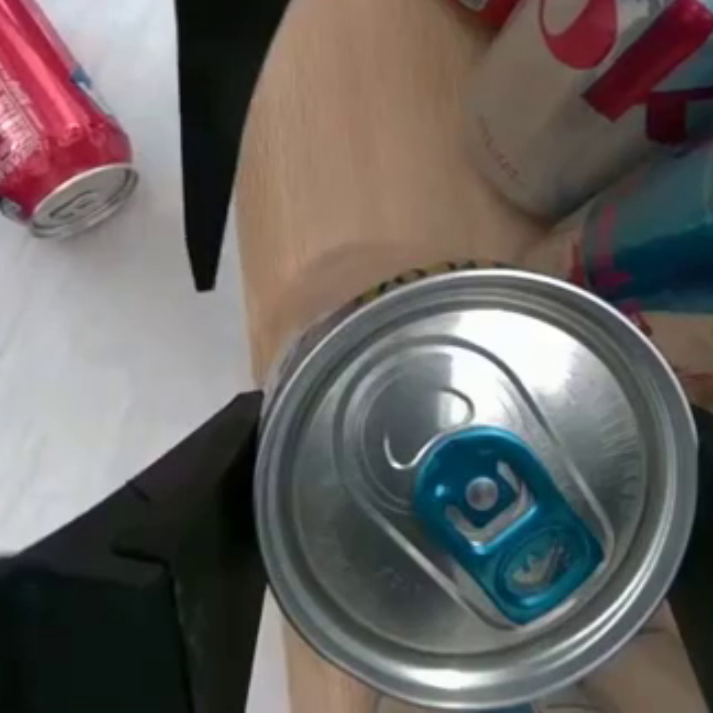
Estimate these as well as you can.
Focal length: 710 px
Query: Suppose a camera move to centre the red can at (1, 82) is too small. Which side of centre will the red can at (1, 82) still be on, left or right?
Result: left
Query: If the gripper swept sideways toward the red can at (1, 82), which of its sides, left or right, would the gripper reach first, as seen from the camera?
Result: right
